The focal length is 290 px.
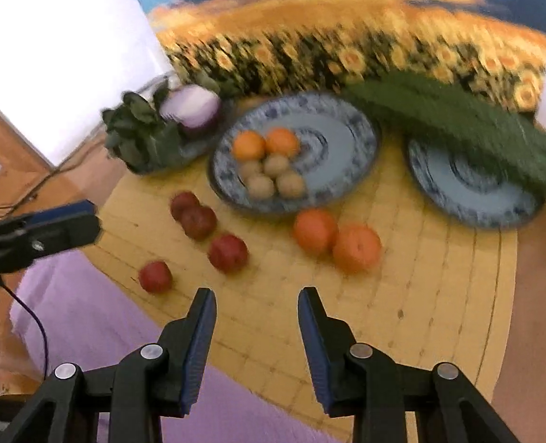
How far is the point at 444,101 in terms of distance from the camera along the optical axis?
0.683 feet

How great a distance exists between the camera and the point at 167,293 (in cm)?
24.6

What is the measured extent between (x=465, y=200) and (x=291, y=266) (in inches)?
6.09

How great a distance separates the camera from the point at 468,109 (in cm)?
19.7

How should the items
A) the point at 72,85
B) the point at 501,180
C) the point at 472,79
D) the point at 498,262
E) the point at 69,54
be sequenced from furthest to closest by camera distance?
the point at 72,85 → the point at 69,54 → the point at 472,79 → the point at 501,180 → the point at 498,262

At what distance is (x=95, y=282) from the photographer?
0.272 m

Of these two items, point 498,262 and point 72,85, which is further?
point 72,85

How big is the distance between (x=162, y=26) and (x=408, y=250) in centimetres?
40.8

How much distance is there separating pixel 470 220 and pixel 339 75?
21.4cm

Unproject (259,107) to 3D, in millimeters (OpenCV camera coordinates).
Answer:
(-15, -134, 329)

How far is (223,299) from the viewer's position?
22.8 centimetres

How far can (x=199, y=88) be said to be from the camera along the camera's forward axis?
13.10 inches

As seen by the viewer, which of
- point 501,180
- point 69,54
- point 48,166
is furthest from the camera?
point 48,166

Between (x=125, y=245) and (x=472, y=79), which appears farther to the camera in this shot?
(x=125, y=245)

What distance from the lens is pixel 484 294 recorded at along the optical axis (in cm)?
16.8

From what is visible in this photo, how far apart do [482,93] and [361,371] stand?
12.04 inches

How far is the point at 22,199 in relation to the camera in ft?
1.606

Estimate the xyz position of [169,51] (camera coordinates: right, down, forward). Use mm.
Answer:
(-149, -251, 362)

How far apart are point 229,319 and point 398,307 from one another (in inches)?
4.96

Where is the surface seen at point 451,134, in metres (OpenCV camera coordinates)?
(0.142, -0.068, 0.196)

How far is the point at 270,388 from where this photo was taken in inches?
7.05

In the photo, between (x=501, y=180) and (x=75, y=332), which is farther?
(x=75, y=332)

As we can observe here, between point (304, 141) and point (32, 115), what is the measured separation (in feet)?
1.771
